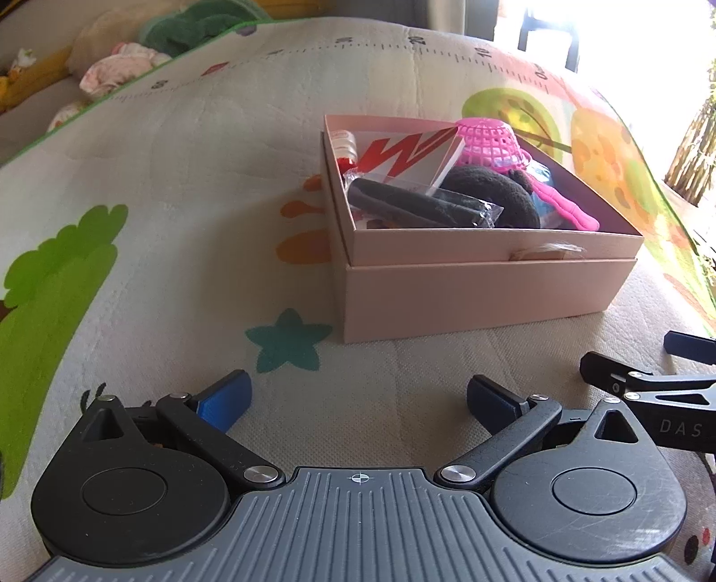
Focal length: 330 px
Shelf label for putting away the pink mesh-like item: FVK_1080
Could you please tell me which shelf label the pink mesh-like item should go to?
FVK_1080
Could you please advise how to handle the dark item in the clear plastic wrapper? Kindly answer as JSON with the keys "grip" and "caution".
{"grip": "Hold it gently around the middle and lift straight up", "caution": "The wrapper may slip, and nearby items may shift"}
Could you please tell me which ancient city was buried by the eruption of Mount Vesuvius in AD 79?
Pompeii was buried by the eruption of Mount Vesuvius in AD 79.
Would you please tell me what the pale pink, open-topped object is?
A box
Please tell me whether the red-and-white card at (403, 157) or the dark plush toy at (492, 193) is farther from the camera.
The red-and-white card
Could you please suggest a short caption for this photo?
Pink box of odds and ends
